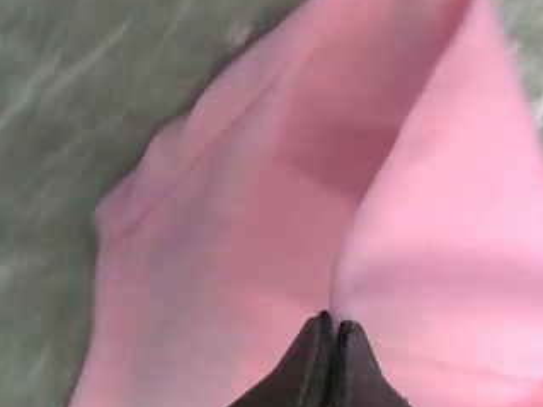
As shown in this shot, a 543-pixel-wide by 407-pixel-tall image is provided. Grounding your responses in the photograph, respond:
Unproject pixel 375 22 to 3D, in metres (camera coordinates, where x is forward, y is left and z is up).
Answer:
(0.228, -0.036, 0.061)

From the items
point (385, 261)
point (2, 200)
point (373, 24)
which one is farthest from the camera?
point (373, 24)

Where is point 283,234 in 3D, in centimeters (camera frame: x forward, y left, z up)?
(23.7, -0.5, -1.1)

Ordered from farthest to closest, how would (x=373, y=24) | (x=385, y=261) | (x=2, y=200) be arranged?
(x=373, y=24) → (x=2, y=200) → (x=385, y=261)

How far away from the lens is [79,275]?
22.2 cm

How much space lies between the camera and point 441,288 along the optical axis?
19.2 cm

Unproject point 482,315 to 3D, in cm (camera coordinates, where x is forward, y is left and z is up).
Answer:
(20.0, -6.6, -3.5)

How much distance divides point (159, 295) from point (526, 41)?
7.03 inches

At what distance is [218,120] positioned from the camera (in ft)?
0.724

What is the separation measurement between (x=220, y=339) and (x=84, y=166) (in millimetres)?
76

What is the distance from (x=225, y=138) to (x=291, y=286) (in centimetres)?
5.9

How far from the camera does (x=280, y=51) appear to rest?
0.219m

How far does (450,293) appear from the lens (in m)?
0.194

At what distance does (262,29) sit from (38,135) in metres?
0.076

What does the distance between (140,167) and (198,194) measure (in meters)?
0.020

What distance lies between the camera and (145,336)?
23.4cm

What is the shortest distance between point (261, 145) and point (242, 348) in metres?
0.074

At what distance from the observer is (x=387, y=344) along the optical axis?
0.191m

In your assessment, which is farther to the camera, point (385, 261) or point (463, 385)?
point (463, 385)

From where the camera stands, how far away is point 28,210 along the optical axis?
8.24 inches

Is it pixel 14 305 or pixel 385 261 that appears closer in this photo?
pixel 385 261

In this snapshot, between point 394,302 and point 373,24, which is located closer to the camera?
point 394,302

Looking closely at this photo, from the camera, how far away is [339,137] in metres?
0.235
